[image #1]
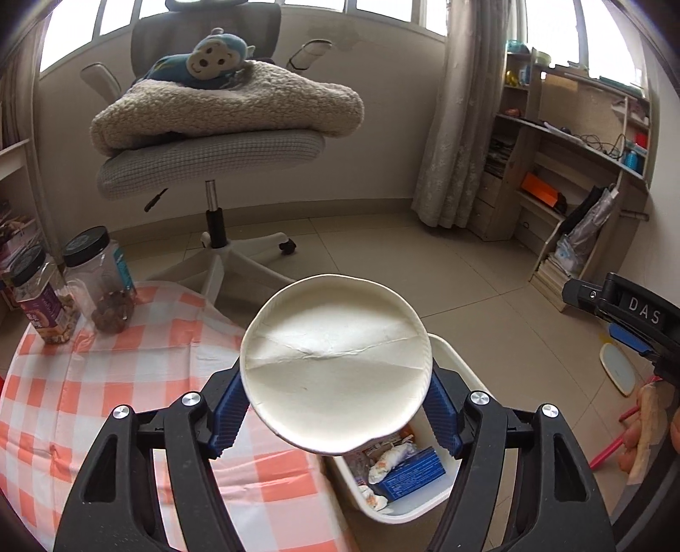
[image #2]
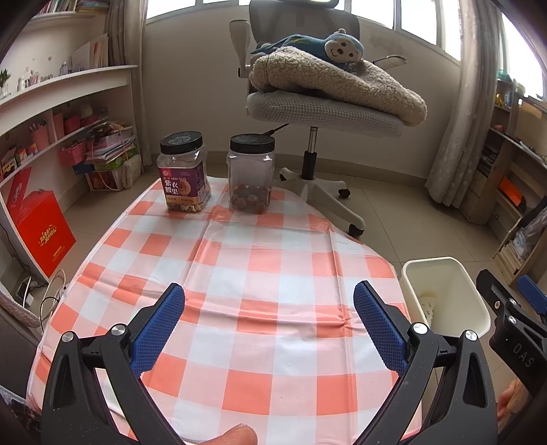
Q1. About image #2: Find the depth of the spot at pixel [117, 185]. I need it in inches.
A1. 40.2 inches

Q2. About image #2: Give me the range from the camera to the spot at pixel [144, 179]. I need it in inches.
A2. 45.5 inches

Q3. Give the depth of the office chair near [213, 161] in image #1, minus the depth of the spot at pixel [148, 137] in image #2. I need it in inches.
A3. -31.6 inches

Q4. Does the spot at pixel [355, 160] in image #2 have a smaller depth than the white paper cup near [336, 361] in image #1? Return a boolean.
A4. false

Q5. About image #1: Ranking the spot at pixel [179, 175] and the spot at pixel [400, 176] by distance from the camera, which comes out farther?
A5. the spot at pixel [400, 176]

